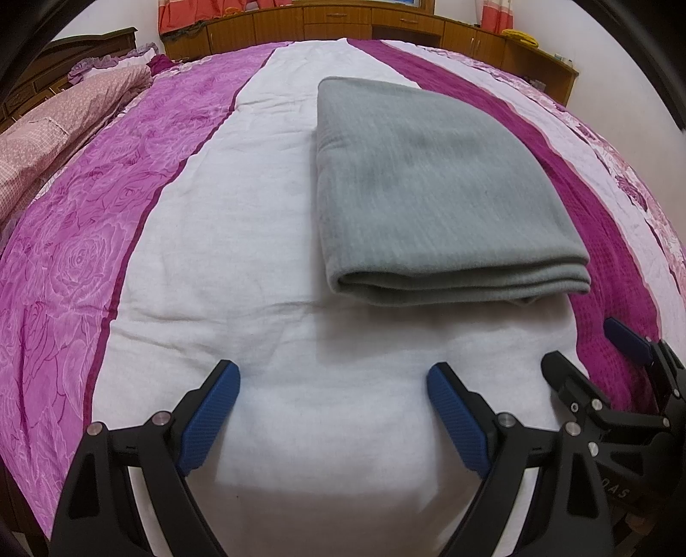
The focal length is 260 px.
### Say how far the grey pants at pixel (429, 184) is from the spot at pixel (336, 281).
around 7.6 centimetres

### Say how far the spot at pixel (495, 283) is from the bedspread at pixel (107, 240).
around 24.6 centimetres

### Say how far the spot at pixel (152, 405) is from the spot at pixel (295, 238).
around 11.1 centimetres

